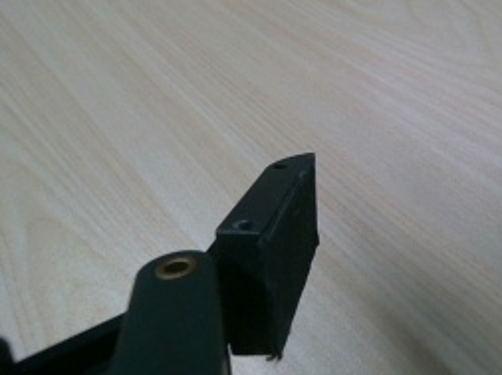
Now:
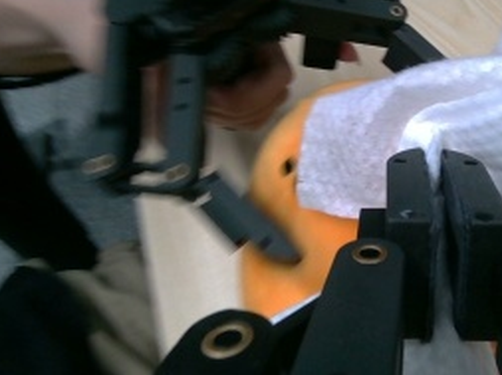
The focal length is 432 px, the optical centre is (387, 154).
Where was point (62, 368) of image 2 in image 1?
out of view
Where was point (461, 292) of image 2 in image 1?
on the gripper
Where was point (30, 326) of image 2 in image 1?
out of view
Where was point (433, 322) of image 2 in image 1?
moved
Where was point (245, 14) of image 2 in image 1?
out of view
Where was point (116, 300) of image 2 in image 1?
out of view
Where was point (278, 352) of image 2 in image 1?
on the gripper
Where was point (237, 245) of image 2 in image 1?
out of view
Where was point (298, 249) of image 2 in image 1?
out of view
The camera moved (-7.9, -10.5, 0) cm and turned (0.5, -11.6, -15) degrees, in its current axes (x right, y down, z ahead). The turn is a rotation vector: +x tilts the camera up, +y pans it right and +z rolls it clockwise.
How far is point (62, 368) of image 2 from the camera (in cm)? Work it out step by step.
In image 1: out of view, so can't triangulate
Depth by eye: about 24.3 cm
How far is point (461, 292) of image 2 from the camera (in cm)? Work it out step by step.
In image 1: it moves with the camera, so can't triangulate
Depth by eye: about 7.6 cm
